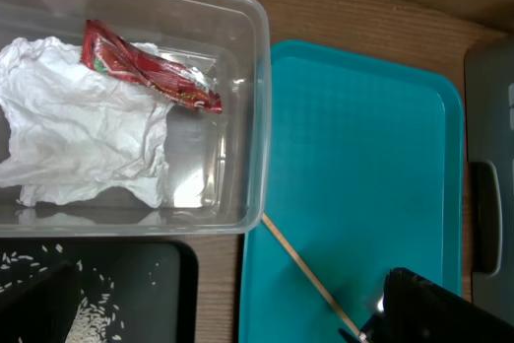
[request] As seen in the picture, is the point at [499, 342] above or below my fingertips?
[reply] Below.
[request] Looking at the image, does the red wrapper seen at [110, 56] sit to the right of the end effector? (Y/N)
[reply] N.
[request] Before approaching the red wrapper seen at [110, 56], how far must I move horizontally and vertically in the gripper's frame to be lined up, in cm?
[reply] Left: 10.9 centimetres, then up: 3.6 centimetres.
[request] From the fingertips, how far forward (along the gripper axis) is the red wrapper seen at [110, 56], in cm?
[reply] 22.5 centimetres.
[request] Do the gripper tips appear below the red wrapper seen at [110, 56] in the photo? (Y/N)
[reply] Y.
